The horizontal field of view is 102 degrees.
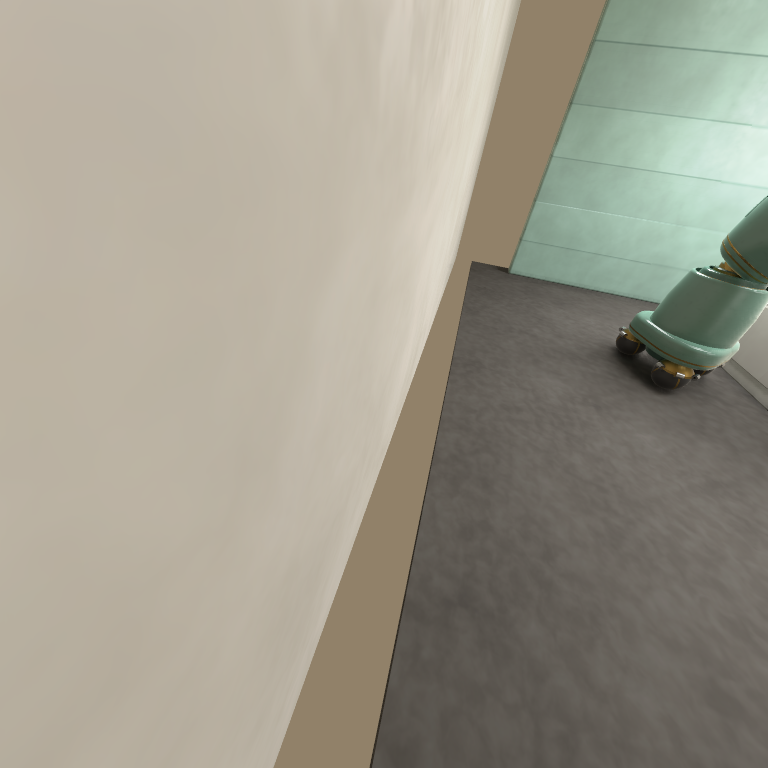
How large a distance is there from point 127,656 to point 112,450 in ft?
0.30

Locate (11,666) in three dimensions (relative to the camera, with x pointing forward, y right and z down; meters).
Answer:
(0.080, -0.097, 0.073)

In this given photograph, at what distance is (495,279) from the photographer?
8.968 ft

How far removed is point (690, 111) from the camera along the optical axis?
80.23 inches

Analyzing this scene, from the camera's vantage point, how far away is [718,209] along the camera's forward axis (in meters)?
2.27

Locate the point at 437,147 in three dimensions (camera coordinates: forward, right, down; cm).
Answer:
(48.0, 8.3, -36.7)

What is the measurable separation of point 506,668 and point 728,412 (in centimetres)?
174.5

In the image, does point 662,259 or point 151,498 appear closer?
point 151,498

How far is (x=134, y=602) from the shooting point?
116 millimetres

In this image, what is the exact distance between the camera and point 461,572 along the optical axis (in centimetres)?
80.5

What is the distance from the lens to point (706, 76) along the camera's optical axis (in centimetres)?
193.9

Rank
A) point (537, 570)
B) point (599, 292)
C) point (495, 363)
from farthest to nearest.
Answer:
point (599, 292) → point (495, 363) → point (537, 570)

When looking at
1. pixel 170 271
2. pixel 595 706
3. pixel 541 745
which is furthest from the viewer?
pixel 595 706

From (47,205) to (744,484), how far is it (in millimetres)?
1851

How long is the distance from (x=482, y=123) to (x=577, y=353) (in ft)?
4.27

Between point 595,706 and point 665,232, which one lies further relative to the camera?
point 665,232

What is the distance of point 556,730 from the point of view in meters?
0.60

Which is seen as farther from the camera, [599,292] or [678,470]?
[599,292]

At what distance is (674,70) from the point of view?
1.96 metres

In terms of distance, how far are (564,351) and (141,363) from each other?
208.5 centimetres

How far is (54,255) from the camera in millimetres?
67

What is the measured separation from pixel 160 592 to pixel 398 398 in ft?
2.79

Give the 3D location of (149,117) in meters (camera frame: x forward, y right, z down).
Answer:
(0.078, -0.059, -0.067)
